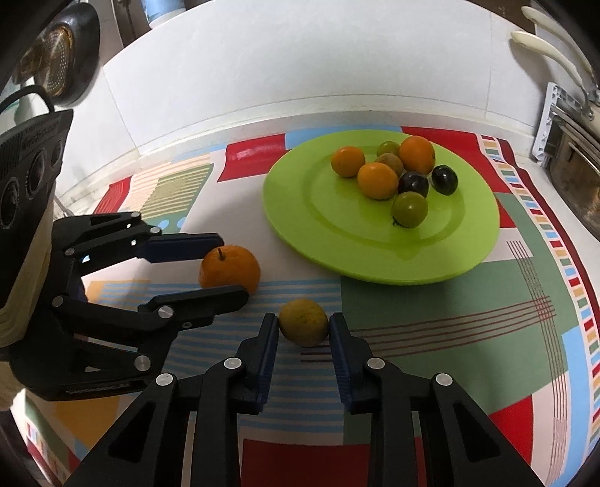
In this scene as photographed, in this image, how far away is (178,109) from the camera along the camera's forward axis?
25.6cm

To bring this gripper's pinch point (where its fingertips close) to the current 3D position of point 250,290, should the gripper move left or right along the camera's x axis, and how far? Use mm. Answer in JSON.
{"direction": "left", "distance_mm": 33}

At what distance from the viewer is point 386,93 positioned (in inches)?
9.30

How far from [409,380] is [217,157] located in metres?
0.327

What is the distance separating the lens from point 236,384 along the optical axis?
7.0cm

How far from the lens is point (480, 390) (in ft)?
0.293

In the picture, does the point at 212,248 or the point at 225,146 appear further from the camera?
the point at 225,146

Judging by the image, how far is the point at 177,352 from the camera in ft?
0.440

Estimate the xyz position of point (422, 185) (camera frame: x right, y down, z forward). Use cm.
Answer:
(9.6, -5.8, 16.3)

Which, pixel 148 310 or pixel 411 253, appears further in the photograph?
pixel 411 253

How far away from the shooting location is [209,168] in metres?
0.285

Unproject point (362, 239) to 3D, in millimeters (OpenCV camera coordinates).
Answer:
(42, -13, 162)

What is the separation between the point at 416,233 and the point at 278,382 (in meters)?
0.141

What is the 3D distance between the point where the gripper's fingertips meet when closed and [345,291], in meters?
0.035

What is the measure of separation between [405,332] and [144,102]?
0.435 meters

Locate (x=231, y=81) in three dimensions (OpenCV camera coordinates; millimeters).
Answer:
(-96, -236, 230)

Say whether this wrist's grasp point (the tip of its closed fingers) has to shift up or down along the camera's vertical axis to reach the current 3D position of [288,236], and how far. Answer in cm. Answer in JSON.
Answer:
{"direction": "up", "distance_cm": 5.1}

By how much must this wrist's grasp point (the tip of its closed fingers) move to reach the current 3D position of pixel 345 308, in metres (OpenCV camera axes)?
(0.025, -0.005, 0.011)

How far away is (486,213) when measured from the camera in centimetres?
14.7

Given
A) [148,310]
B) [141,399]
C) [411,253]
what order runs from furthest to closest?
[411,253]
[148,310]
[141,399]

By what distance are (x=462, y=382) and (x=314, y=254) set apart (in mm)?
125

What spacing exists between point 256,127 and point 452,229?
0.883ft

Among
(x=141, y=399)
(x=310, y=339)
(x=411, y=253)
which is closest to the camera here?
(x=141, y=399)

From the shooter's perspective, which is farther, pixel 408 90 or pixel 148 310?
pixel 408 90

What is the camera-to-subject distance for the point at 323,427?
0.098 metres

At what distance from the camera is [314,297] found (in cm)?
14.8

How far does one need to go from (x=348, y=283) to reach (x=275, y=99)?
0.262m
